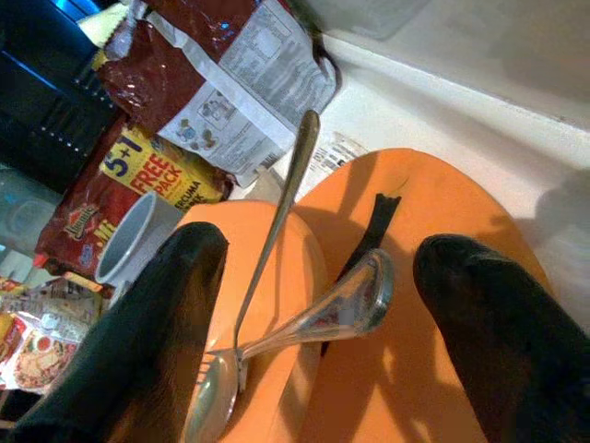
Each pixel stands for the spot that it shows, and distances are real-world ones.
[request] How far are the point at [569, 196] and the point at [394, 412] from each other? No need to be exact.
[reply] It's about 4 in.
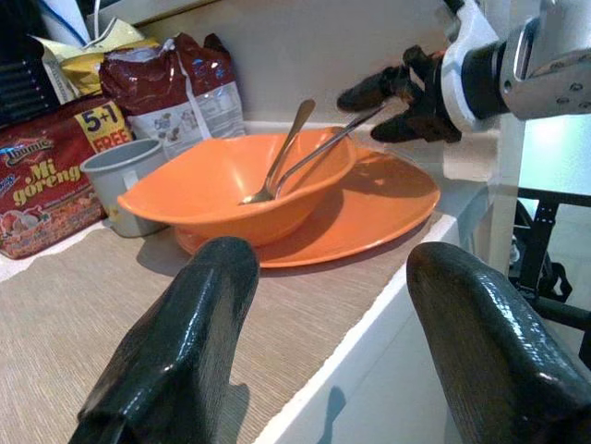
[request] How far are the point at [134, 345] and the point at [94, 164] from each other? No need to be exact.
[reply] It's about 15 in.
